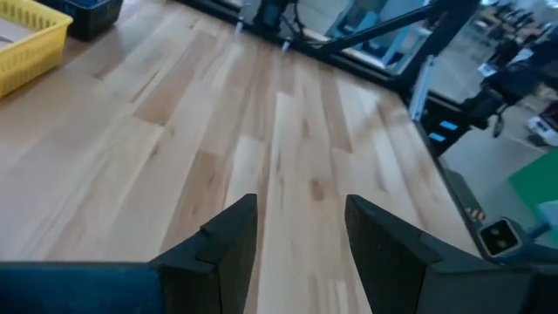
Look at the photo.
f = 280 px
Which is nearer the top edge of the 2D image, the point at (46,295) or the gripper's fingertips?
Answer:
the gripper's fingertips
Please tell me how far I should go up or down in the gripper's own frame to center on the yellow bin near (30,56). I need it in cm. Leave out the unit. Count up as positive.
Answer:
5.7
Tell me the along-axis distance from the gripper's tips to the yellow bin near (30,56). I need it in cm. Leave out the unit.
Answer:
19.5
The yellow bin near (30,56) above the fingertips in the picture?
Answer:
yes
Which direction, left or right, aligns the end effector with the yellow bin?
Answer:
left
